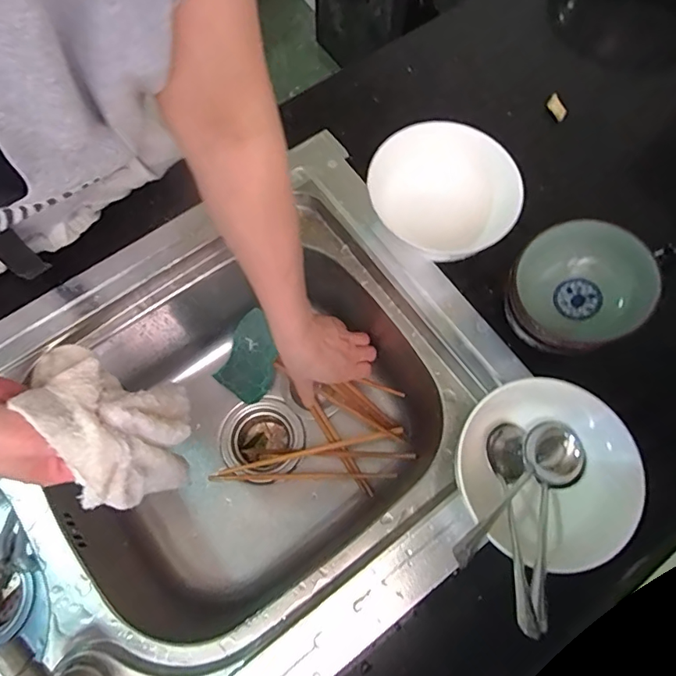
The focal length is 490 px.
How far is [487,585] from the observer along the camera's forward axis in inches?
16.97

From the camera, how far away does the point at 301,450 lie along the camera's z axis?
2.094 ft

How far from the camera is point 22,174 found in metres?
0.261

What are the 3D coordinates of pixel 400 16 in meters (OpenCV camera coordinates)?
(0.143, -0.742, 1.140)

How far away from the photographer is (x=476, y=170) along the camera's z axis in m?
0.509

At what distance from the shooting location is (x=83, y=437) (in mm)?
365

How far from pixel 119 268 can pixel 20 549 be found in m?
0.341

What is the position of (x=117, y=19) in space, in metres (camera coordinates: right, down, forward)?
(-0.103, -0.148, 0.230)

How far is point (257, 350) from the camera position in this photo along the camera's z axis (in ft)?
2.106

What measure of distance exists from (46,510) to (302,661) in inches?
10.65

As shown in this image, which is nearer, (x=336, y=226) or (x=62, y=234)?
(x=62, y=234)

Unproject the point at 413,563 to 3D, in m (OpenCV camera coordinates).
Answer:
(0.067, 0.199, 0.437)

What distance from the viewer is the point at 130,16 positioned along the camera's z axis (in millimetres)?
227

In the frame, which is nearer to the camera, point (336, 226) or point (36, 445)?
point (36, 445)

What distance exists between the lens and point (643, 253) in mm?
415

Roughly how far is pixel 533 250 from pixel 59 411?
41.2cm

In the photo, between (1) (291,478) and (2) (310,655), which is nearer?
(2) (310,655)

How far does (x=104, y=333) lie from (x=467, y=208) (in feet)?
1.309

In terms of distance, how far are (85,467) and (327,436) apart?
322 mm

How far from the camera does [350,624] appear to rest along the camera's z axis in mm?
414

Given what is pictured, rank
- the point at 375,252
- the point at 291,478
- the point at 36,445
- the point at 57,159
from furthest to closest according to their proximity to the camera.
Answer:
the point at 291,478
the point at 375,252
the point at 36,445
the point at 57,159

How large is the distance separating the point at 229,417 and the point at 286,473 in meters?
0.107

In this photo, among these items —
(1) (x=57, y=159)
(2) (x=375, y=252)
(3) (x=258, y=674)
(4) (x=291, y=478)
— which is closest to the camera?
(1) (x=57, y=159)
